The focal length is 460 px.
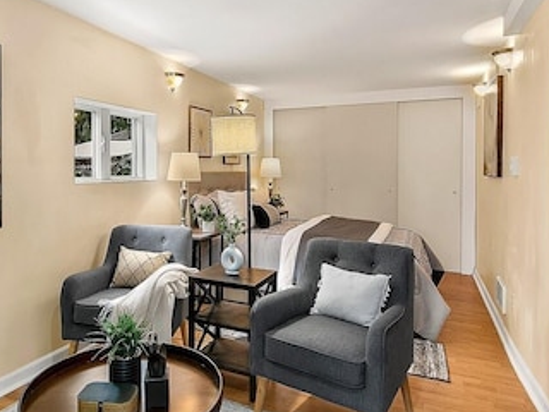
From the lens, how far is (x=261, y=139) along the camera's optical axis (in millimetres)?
6845

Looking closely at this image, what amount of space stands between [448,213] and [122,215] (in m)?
4.35

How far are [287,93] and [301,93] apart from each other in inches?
7.4

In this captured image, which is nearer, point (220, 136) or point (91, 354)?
point (91, 354)

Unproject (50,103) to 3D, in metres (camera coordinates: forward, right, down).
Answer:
(2.82, -1.49, -0.68)

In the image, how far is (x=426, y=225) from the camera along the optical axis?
635cm

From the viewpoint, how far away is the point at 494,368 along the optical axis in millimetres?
3282

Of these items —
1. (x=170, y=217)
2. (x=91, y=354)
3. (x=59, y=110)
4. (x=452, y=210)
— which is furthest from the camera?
(x=452, y=210)

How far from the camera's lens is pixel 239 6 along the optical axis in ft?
9.88

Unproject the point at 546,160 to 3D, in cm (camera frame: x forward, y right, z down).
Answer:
(266, 140, -24)

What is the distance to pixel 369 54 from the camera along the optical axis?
14.4 feet

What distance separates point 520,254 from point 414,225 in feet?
10.1

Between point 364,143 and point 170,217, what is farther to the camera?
point 364,143

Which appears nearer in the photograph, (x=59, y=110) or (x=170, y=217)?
(x=59, y=110)

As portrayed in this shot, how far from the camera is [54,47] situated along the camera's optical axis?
284 centimetres

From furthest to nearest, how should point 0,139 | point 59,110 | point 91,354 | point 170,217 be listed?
point 170,217 > point 59,110 > point 0,139 > point 91,354

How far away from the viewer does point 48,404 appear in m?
1.50

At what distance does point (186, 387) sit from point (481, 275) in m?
4.49

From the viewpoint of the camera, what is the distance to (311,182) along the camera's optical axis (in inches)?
267

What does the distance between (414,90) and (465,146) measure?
968 millimetres

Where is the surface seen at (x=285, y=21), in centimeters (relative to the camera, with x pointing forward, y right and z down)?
(336, 5, -134)

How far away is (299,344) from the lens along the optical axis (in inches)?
85.3

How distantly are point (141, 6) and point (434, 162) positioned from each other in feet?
14.9
